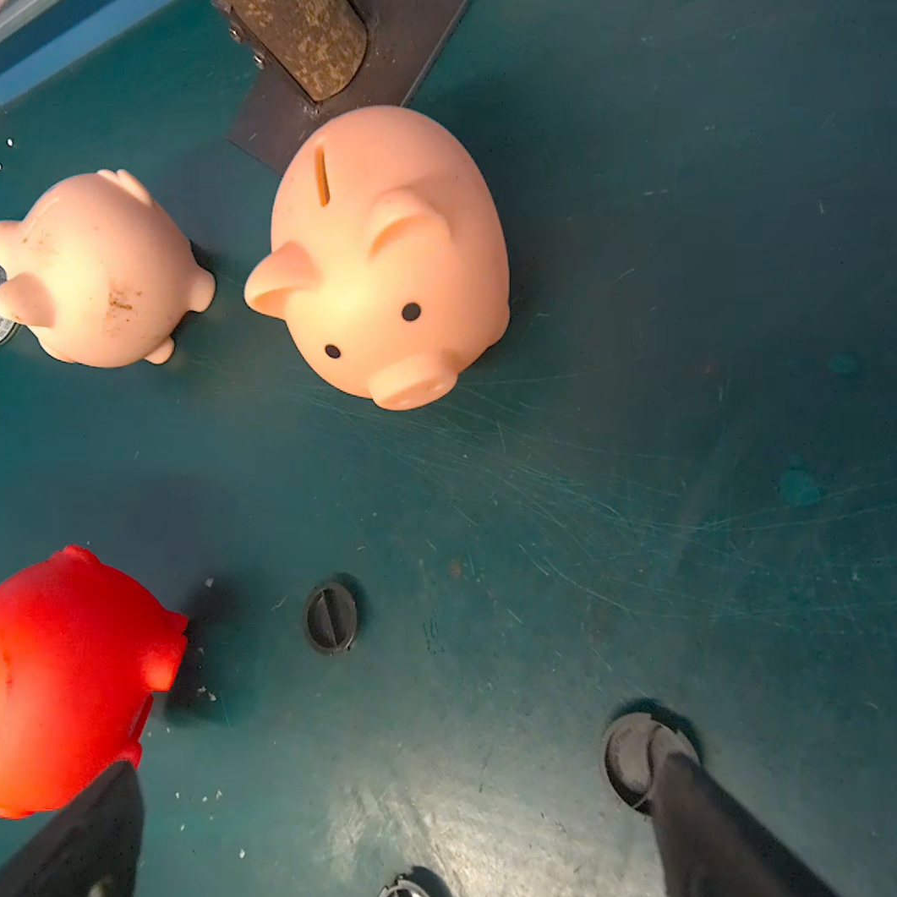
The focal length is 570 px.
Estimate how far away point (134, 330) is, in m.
0.375
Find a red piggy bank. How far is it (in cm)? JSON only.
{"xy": [37, 706], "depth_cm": 26.5}
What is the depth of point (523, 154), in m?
0.299
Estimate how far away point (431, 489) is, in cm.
29.2
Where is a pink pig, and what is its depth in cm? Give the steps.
Position in the image: (380, 276)
Edges: (291, 162), (483, 351)
Size in pixels = √((483 − 291)² + (351 − 162)²) = 269 px
Real size ≈ 10.8 cm
Distance = focal length × real size ÷ size in pixels = 570 × 10.8 ÷ 269 = 22.9 cm
